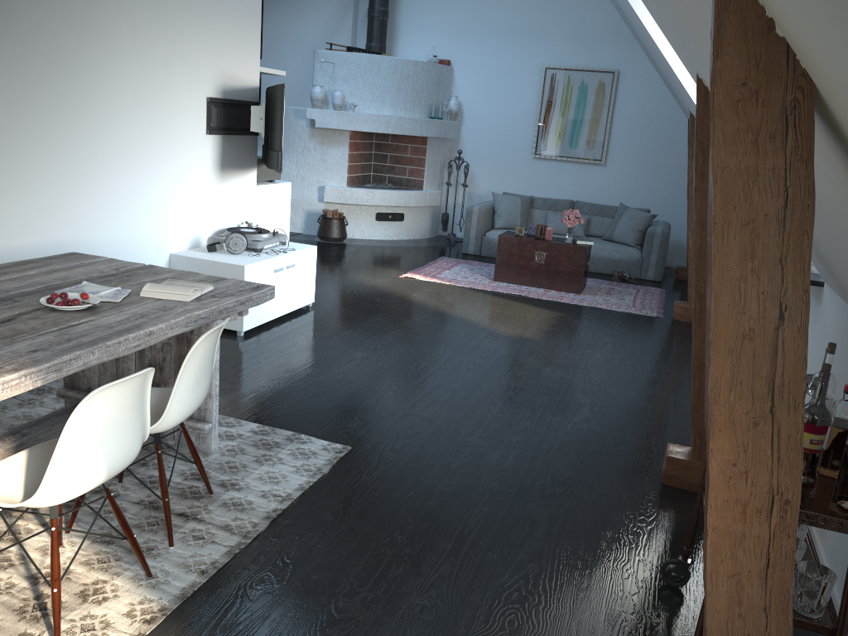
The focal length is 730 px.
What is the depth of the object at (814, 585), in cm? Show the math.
Opposite edges: (814, 561), (814, 618)
Real size ≈ 14.9 cm
Size in pixels = 618 − 561 = 57 px
Depth = focal length × real size / size in pixels = 730 × 14.9 / 57 = 190.8 cm
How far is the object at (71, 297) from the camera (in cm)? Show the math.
Opposite edges: (39, 301), (100, 301)
Real size ≈ 22.5 cm
Size in pixels = 100 − 39 = 61 px
Depth = focal length × real size / size in pixels = 730 × 22.5 / 61 = 269.3 cm
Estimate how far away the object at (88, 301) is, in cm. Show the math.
Opposite edges: (79, 302), (100, 301)
Real size ≈ 7.7 cm
Size in pixels = √((100 − 79)² + (302 − 301)²) = 21 px
Depth = focal length × real size / size in pixels = 730 × 7.7 / 21 = 267.7 cm
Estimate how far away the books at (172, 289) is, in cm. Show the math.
Opposite edges: (145, 284), (209, 291)
Real size ≈ 26.7 cm
Size in pixels = √((209 − 145)² + (291 − 284)²) = 64 px
Depth = focal length × real size / size in pixels = 730 × 26.7 / 64 = 304.5 cm
